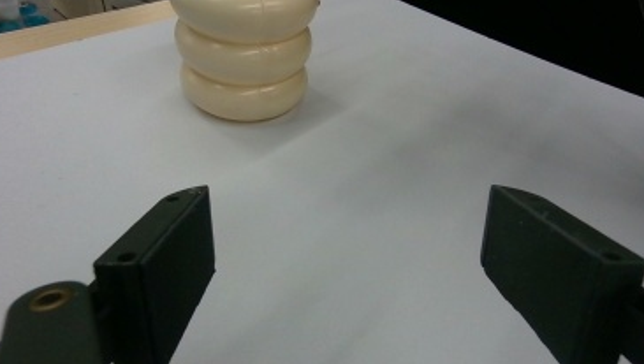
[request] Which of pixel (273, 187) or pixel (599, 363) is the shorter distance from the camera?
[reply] Pixel (599, 363).
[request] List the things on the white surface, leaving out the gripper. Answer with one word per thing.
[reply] Object
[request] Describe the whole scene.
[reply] Two dark gripper jaws are held apart over a white surface, with nothing between them. Further back stands a shiny cream object made of stacked rounded rings, its top cut off by the edge of the photo. A light wooden edge is visible at the upper left, and the upper right corner is black.
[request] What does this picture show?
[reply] A glossy cream-coloured object with stacked rounded rings stands on a white surface, beyond the two open dark jaws of a gripper.
